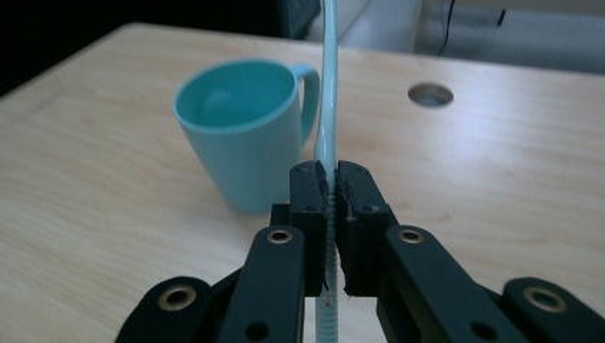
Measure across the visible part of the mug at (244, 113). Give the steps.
True size ≈ 11.8 cm
Edges: (232, 204), (252, 58)
Apparent size = sqrt((252 - 232)^2 + (204 - 58)^2) = 147 px
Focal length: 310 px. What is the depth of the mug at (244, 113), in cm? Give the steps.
Distance = focal length * true size / apparent size = 310 * 11.8 / 147 = 24.9 cm
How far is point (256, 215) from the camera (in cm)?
26.3
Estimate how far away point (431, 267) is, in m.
0.061
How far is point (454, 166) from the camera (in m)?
0.280
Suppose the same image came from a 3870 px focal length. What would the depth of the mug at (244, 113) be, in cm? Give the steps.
Distance = focal length * true size / apparent size = 3870 * 11.8 / 147 = 310.7 cm
